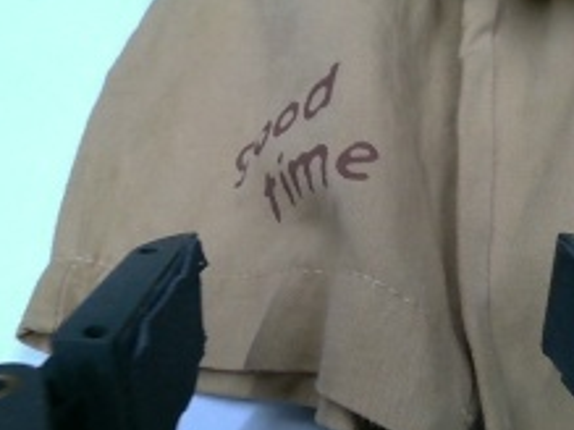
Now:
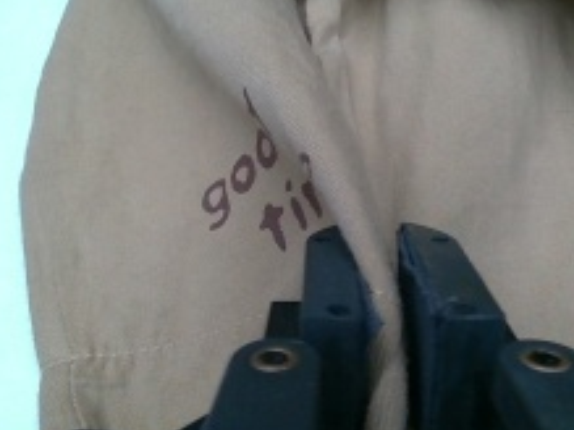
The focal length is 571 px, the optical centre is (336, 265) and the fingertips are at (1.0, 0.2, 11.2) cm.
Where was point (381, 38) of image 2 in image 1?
[540, 40]
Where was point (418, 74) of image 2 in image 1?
out of view
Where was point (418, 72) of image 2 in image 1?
out of view
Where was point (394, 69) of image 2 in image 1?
[550, 74]
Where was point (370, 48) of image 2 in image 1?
[525, 48]
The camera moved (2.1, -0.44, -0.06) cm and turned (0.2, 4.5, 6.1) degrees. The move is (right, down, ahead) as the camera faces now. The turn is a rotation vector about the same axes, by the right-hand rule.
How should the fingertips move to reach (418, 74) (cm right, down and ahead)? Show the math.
In image 1: out of view, so can't triangulate
Estimated depth ≈ 14.4 cm
Right of the camera = (x − centre x) × depth / focal length = (418 − 336) × 14.4 / 571 = 2.1 cm
Down from the camera = (y − centre y) × depth / focal length = (74 − 265) × 14.4 / 571 = -4.8 cm
Offset = (right, down, depth) − fingertips = (2.1, -4.8, 14.4) − (1.0, 0.2, 11.2) = (1.1, -5.0, 3.2) cm
Is that point where the fingertips would close? no
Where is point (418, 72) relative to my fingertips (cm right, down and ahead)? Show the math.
In image 1: out of view, so can't triangulate
Estimated depth ≈ 14.4 cm
Right of the camera = (x − centre x) × depth / focal length = (418 − 336) × 14.4 / 571 = 2.1 cm
Down from the camera = (y − centre y) × depth / focal length = (72 − 265) × 14.4 / 571 = -4.9 cm
Offset = (right, down, depth) − fingertips = (2.1, -4.9, 14.4) − (1.0, 0.2, 11.2) = (1.1, -5.1, 3.2) cm
Is that point where the fingertips would close? no
